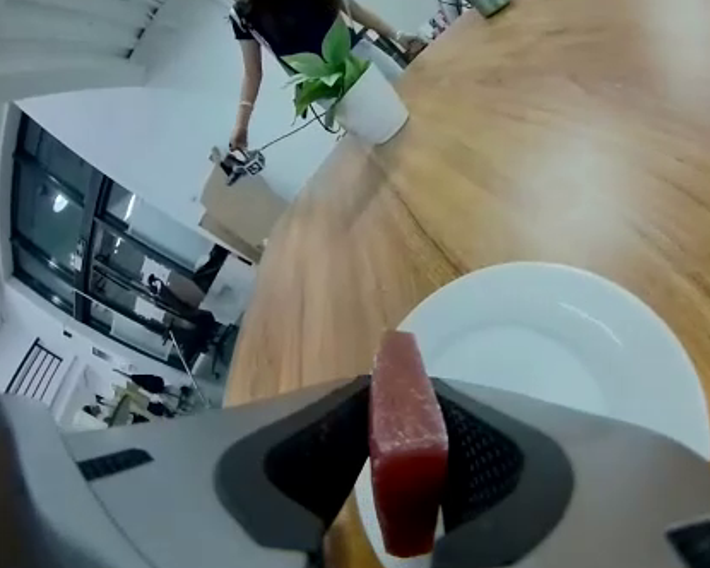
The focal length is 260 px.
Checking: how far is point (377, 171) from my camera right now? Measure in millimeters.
346 millimeters

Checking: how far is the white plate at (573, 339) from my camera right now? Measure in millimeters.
81 millimeters

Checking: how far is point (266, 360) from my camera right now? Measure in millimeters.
365 millimeters

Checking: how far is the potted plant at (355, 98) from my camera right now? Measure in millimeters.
312 millimeters

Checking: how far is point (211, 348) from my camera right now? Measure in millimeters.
3178 millimeters

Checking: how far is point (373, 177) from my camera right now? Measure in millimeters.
347 millimeters

